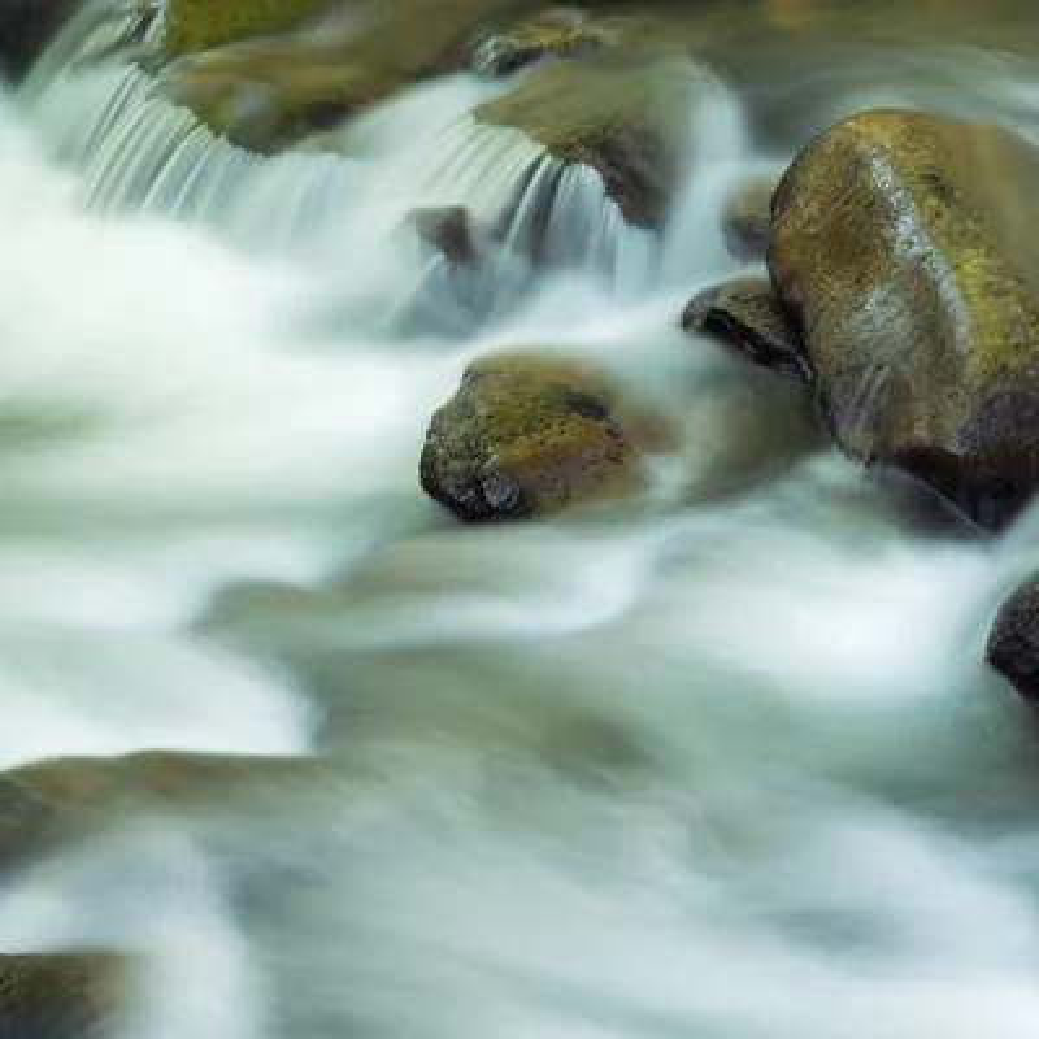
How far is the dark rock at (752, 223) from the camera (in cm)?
800.0
